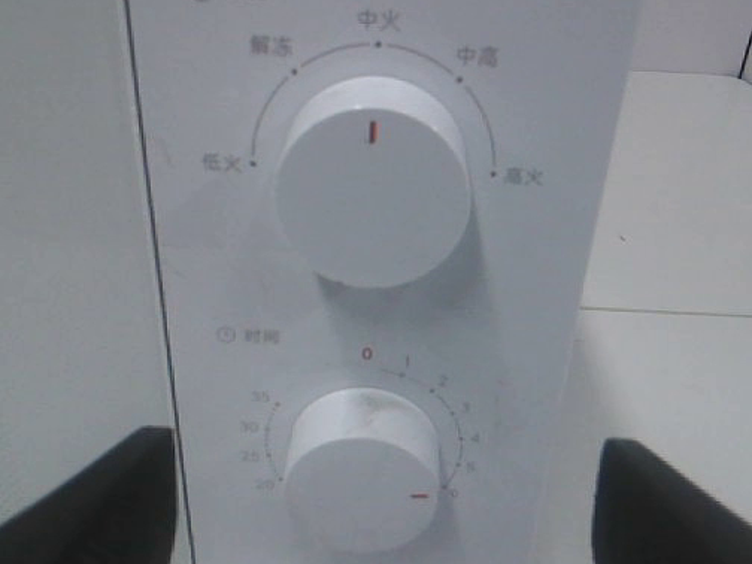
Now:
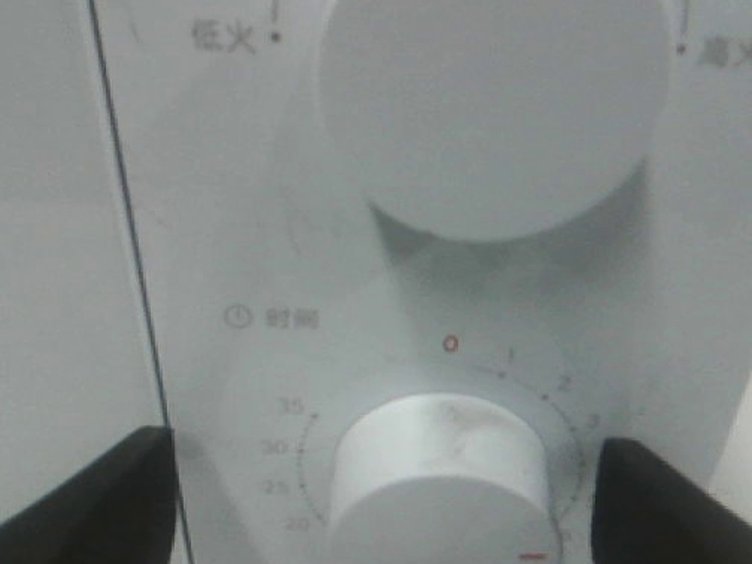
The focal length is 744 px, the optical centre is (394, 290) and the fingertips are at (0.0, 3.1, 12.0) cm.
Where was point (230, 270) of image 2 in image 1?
[222, 304]
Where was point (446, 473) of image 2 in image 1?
[359, 437]
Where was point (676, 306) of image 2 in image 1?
[511, 329]
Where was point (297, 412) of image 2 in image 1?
[265, 401]
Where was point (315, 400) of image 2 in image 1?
[278, 393]
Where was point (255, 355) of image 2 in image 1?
[237, 361]
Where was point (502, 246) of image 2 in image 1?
[395, 290]
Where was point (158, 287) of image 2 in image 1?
[174, 315]
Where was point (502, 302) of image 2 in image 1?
[398, 326]
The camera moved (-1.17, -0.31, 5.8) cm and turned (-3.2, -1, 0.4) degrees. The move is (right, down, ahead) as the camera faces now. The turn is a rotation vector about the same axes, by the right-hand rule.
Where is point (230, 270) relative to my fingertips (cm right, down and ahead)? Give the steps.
In image 1: (222, 304)
Lens distortion: small
With the camera's turn undone = (222, 304) rotated by (3.2, 1, -0.4) degrees = (236, 264)
Parallax in x = 236 - 230 = 6 px, too small to triangulate
Depth ≈ 10.6 cm
Right of the camera = (x - centre x) × depth / focal length = (230 - 394) × 10.6 / 744 = -2.3 cm
Down from the camera = (y - centre y) × depth / focal length = (270 - 290) × 10.6 / 744 = -0.3 cm
From the fingertips = (right, down, depth) - fingertips = (-2.3, -0.3, 10.6) - (0.0, 3.1, 12.0) = (-2.3, -3.4, -1.4) cm
Between the fingers? no
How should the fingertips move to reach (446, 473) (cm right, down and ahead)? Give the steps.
In image 1: (359, 437)
Lens distortion: small
With the camera's turn undone = (359, 437) rotated by (3.2, 1, -0.4) degrees = (373, 394)
Parallax in y = 394 - 473 = -79 px
Pixels from centre = 394 - 290 = 104 px
Depth = (focal length × move down - pixels from centre × move ahead) / parallax = (744 × (-0.31) - 104 × 5.8) / (-79) = (-230.64 - 603.2) / (-79) = -833.84 / (-79) = 10.6 cm
Right of the camera = (x - centre x) × depth / focal length = (446 - 394) × 10.6 / 744 = 0.7 cm
Down from the camera = (y - centre y) × depth / focal length = (473 - 290) × 10.6 / 744 = 2.6 cm
From the fingertips = (right, down, depth) - fingertips = (0.7, 2.6, 10.6) - (0.0, 3.1, 12.0) = (0.7, -0.5, -1.4) cm
Between the fingers? maybe
